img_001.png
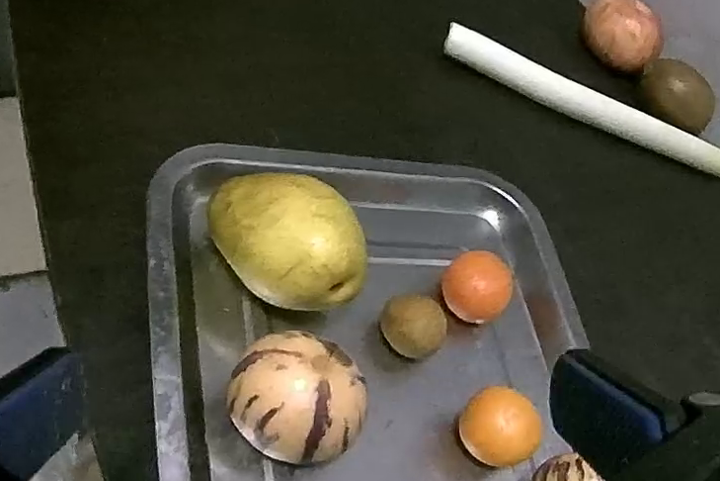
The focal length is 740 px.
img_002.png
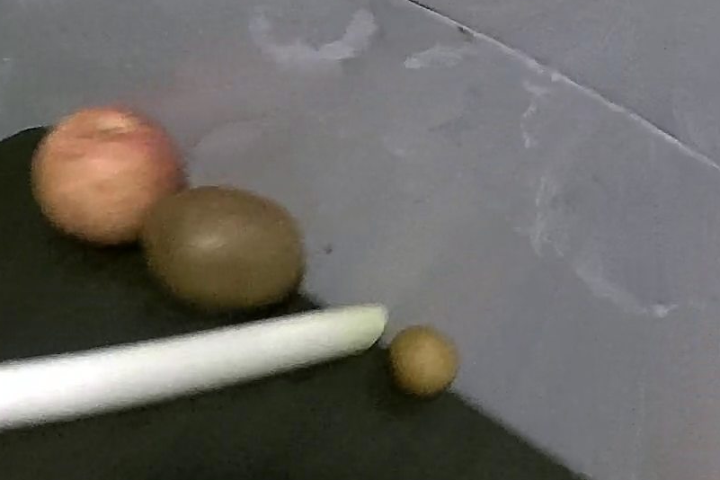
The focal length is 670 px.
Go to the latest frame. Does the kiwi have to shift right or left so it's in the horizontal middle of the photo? Right
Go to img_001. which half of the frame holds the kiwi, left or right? Right
